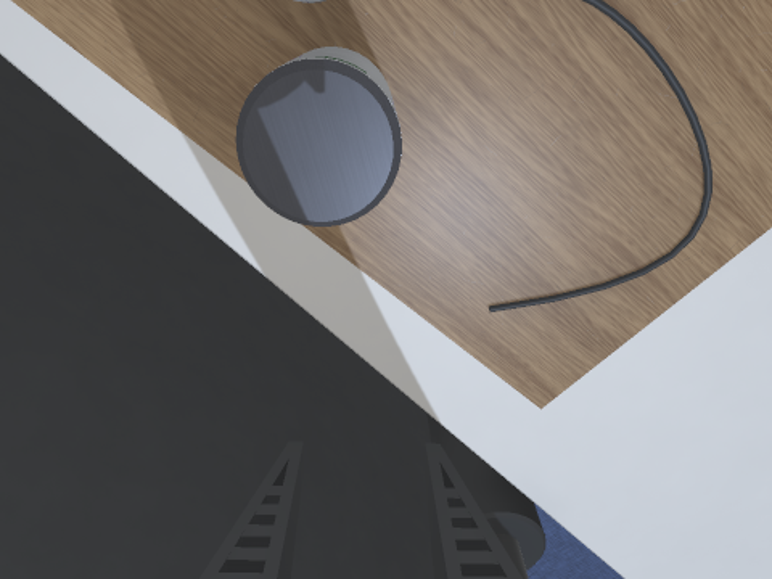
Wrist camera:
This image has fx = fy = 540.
The approach-axis offset between the TCP and the can is one hundred forty-nine millimetres.
The lateral offset of the can from the gripper fingertips is twenty millimetres to the left.
The axial distance from the jaws to the point at (410, 280) is two hundred fifty-eight millimetres.
The up/down move of the end effector in its own frame that lines it up with the can is thirty-eight millimetres up.
